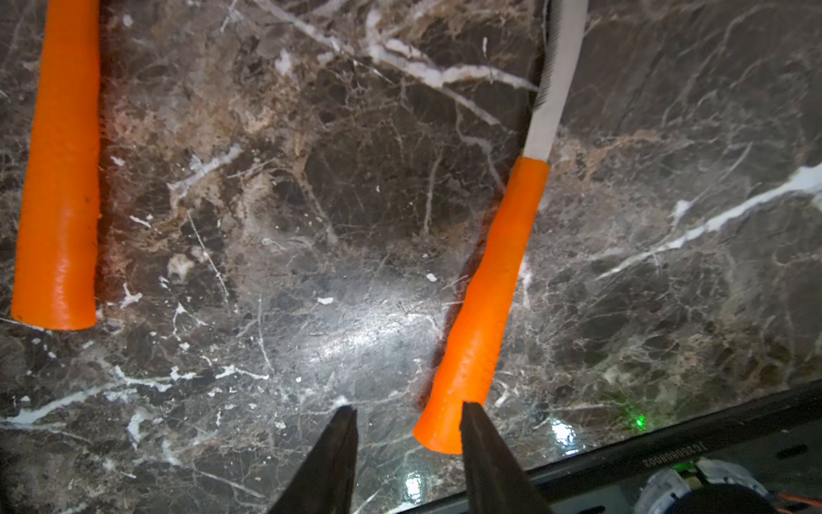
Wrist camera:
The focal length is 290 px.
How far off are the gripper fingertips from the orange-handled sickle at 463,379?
2.1 in
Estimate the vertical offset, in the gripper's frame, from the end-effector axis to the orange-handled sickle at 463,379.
1.0 in down
